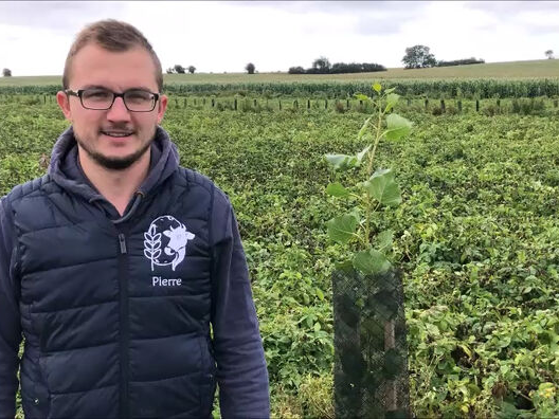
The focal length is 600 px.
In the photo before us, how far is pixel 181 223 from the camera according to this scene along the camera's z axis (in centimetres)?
184

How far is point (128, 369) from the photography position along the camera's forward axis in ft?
5.83

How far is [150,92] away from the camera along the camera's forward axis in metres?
1.77

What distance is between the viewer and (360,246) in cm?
675

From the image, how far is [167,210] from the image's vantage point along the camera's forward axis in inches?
72.8

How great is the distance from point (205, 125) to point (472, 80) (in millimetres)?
27856

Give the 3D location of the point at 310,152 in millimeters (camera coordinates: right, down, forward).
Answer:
(759, -1380, 14650)

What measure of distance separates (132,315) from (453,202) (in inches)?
285

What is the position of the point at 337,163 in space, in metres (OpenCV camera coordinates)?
(0.25, -0.20, 2.59)

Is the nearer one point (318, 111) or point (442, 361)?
point (442, 361)

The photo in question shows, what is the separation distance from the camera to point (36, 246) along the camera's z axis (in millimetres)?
1750

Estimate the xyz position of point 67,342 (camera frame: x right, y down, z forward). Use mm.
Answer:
(-628, 393, 1764)

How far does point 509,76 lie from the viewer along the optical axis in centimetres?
4950

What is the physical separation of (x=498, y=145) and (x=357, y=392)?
13397mm

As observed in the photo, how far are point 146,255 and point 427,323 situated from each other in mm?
3055

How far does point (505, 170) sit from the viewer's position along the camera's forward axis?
428 inches

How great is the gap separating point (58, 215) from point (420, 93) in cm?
4153

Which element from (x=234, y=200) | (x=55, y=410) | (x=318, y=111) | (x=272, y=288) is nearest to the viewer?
(x=55, y=410)

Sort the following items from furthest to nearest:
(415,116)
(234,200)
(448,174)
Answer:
(415,116)
(448,174)
(234,200)

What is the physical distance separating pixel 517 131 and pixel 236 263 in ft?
55.3

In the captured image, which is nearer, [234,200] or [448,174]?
[234,200]

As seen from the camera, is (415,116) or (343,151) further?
(415,116)

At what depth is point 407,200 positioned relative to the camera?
28.9 feet
